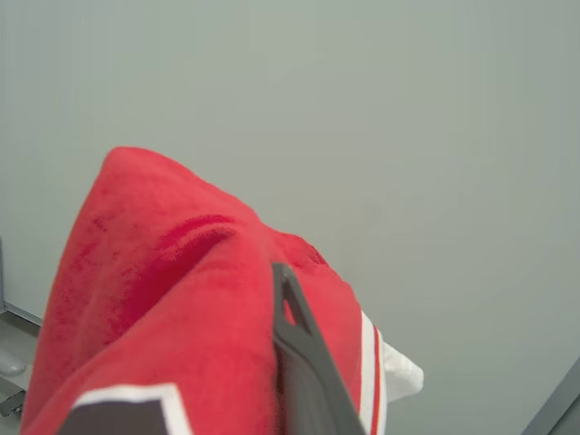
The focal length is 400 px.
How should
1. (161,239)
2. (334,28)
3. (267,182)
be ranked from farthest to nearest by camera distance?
(267,182), (334,28), (161,239)

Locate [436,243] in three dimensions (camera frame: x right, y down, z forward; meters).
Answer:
(0.192, 0.036, 0.547)

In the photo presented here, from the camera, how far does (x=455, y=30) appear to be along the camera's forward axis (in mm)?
474

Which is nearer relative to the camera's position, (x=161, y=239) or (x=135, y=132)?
(x=161, y=239)

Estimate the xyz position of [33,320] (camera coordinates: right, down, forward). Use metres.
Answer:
(-0.535, 0.216, 0.767)

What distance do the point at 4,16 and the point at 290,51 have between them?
46.3cm

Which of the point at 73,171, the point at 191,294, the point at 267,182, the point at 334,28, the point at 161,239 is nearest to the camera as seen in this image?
the point at 191,294

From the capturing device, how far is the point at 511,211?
1.697 feet

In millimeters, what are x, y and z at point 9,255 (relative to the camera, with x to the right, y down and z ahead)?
(-559, 75, 733)

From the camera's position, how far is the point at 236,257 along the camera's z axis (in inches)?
3.64

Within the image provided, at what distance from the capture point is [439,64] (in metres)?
0.487

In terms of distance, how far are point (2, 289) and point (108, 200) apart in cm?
85.6

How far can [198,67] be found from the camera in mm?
548

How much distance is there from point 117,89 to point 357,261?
43.7cm

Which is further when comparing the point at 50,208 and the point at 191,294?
the point at 50,208

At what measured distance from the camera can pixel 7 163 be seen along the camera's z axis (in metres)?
0.671

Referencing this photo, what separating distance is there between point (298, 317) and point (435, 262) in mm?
507

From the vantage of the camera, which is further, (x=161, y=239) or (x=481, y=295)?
(x=481, y=295)

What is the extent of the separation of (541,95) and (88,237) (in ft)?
1.688

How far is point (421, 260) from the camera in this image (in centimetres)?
55.8

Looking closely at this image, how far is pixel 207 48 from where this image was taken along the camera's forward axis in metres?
0.537

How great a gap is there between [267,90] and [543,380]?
0.546 meters

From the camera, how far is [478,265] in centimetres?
54.3
